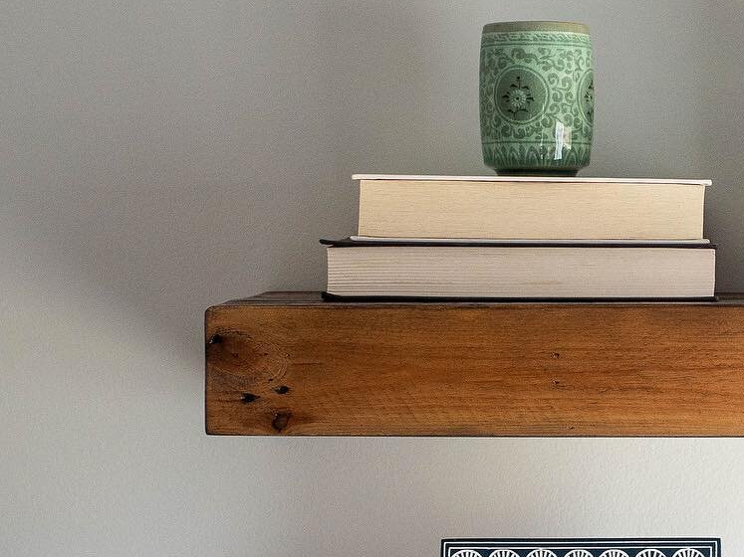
Is the patterned green jar at pixel (537, 96) at less than 80 centimetres from the camera? Yes or no?
Answer:
No
Is the tan book at pixel (519, 268) at less than 120 centimetres from the camera? Yes or no?
Answer:
No
Is the cream hardcover book at pixel (529, 207) at less than 100 centimetres from the camera? Yes or no?
Answer:
No
Is point (688, 480) at less than 75 centimetres from the camera? Yes or no?
Answer:
No
Is point (620, 48) at less than 390 centimetres from the camera? Yes or no?
Answer:
Yes
